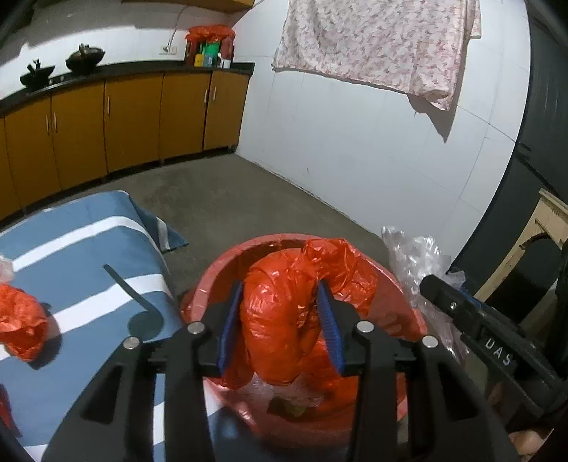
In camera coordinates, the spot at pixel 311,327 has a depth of 10.7 cm.
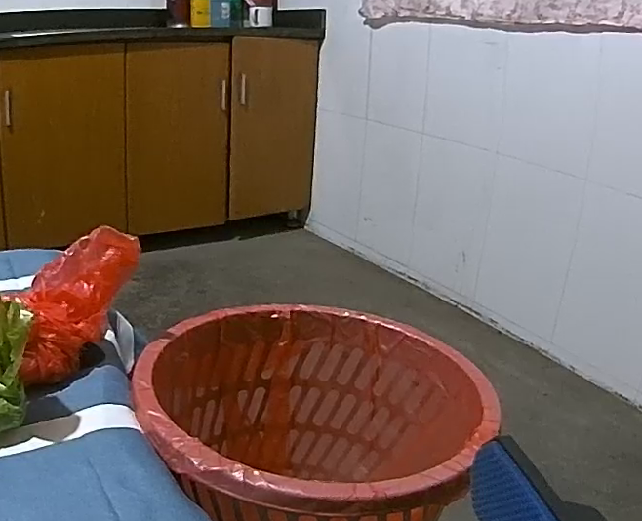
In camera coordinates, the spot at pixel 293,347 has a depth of 56.7 cm.
